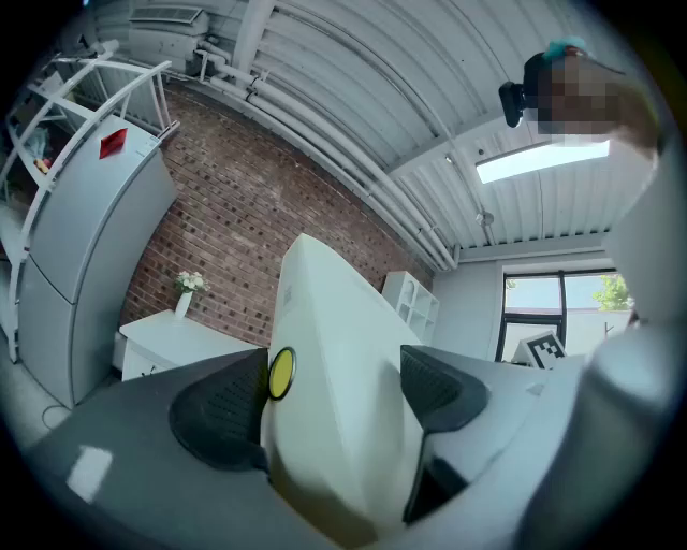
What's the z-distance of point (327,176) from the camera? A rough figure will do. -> 1.6 metres.
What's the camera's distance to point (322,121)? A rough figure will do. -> 1.1 metres.
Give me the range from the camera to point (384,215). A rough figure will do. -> 2.0 metres.
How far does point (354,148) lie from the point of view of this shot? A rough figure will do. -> 1.3 metres.
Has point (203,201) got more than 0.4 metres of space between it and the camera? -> Yes.
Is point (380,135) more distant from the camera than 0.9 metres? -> Yes.
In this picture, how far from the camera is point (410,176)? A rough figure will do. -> 1.7 metres.
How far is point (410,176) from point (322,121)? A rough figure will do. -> 1.2 metres.
